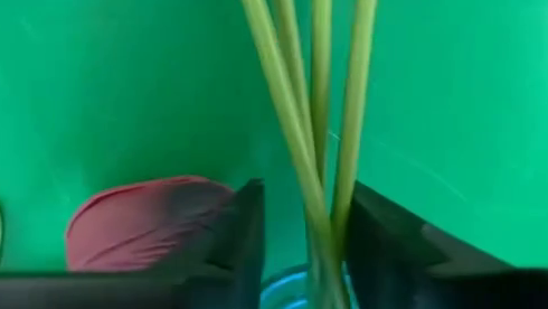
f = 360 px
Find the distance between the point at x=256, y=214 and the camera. Depth: 0.090 m.
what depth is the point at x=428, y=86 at Approximately 0.125 m.
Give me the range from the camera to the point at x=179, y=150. Roughly 0.114 m from the viewpoint.
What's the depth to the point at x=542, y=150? Roughly 0.145 m from the viewpoint.
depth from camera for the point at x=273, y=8 It's 0.092 m away.
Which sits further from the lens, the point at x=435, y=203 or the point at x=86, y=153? The point at x=435, y=203, it's more distant.
